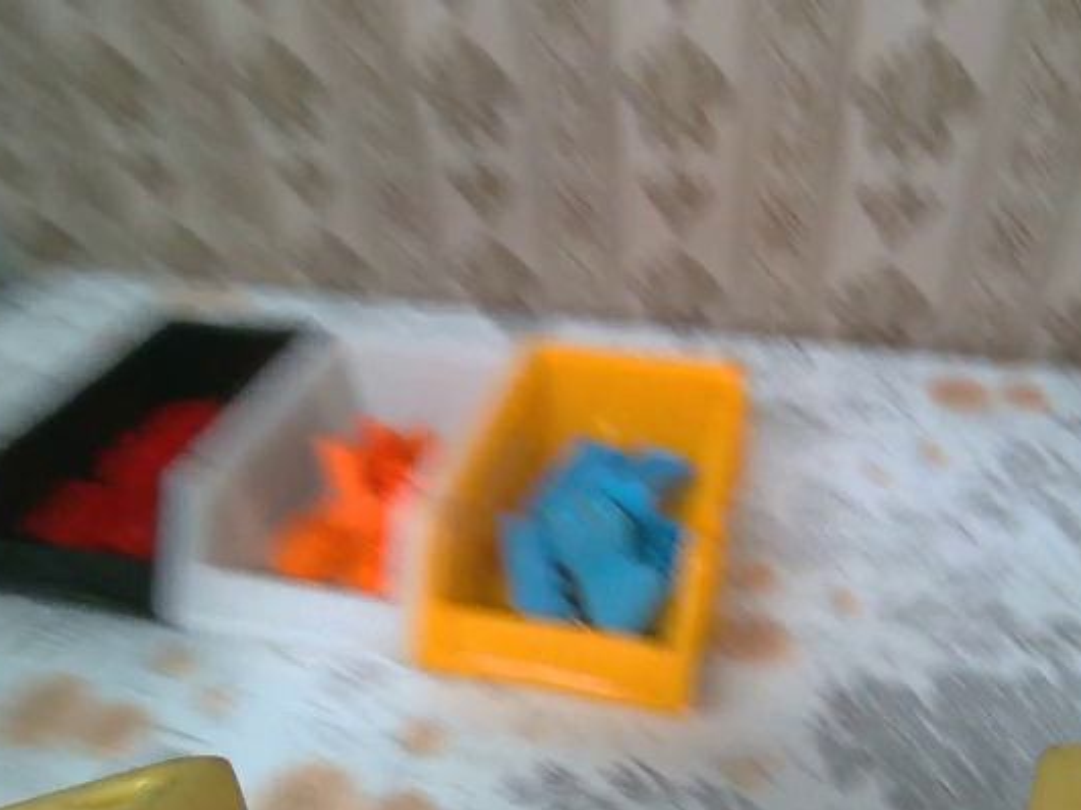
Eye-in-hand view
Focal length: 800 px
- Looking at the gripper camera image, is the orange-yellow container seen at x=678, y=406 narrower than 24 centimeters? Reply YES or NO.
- YES
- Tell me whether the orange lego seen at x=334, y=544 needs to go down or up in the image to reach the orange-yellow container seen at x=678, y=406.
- up
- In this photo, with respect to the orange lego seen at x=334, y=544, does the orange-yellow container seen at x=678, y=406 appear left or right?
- right
